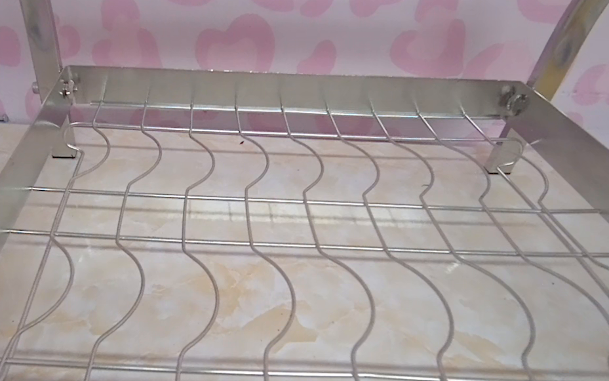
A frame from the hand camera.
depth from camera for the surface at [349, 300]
~28.2 cm

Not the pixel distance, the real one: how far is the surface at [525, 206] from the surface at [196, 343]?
~29.8 cm

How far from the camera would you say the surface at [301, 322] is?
~26.1 cm

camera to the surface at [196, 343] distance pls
~23.4 cm

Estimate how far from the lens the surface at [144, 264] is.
~27.1 cm

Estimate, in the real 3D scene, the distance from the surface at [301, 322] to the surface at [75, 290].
~14.1 cm

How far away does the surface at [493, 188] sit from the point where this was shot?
~42.6 cm

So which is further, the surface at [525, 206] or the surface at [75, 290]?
the surface at [525, 206]

